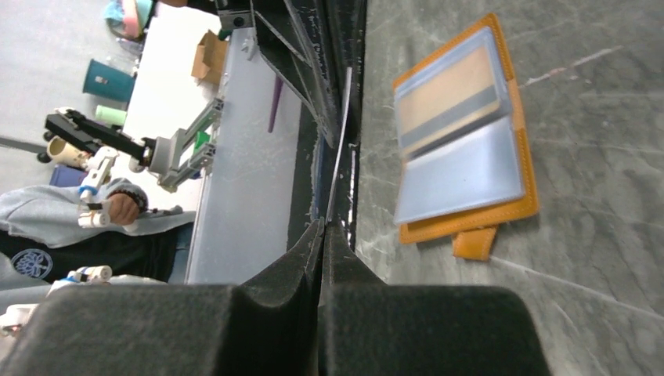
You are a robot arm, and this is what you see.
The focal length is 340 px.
distance the spot at pixel x=191, y=211 and the spot at pixel x=113, y=71
I need it in metres. Roughly is fine.

Approx. 1.88 meters.

distance the spot at pixel x=322, y=15 and the spot at pixel x=215, y=76
I need it in metres. Roughly is fine.

Approx. 2.69 meters.

distance the spot at pixel x=409, y=175 and the spot at pixel x=330, y=158
I need it in metres. Roughly is fine.

Approx. 0.14 meters.

Need to know how much deeper the spot at pixel x=417, y=252 is than the spot at pixel x=322, y=15. I need it in metres. Roughly is fine.

Approx. 0.12 meters.

Tell me the distance from the camera to the spot at pixel x=113, y=71. I need it in metres. Roughly is fine.

Approx. 2.35 meters.

